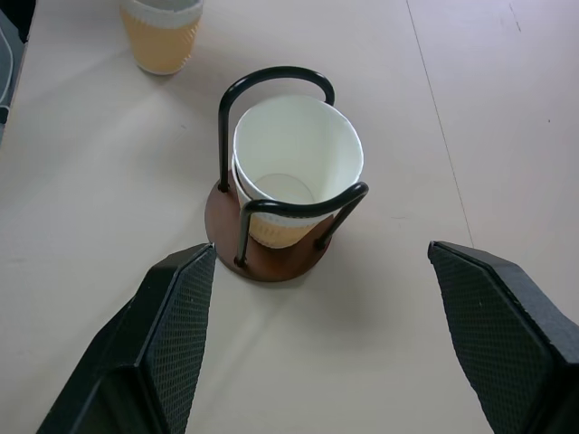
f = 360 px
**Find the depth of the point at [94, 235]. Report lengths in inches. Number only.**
10.8

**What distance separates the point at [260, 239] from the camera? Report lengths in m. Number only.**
0.265

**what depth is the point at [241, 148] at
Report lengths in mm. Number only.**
219

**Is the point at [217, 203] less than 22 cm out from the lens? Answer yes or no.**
no

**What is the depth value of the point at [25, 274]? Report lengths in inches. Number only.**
10.0

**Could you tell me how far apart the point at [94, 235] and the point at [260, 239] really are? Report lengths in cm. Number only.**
12.8

